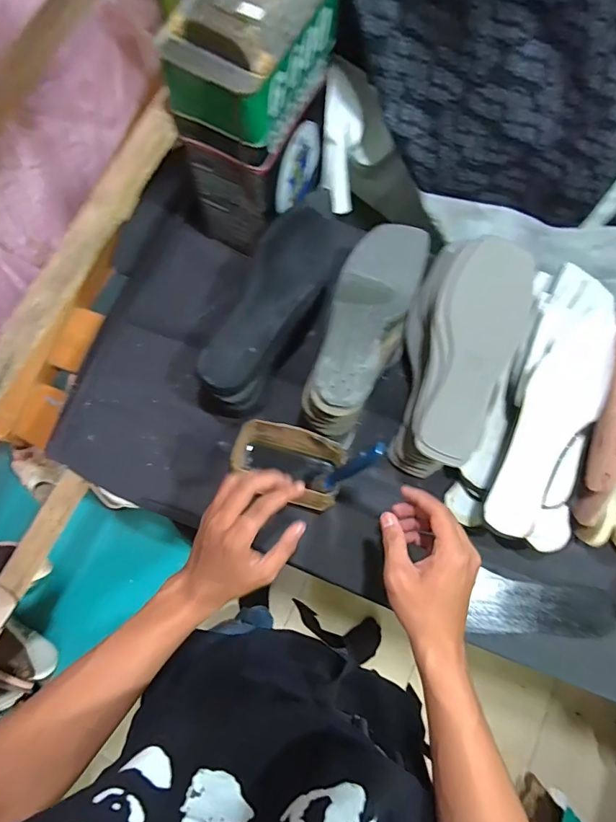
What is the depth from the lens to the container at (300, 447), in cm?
54.0
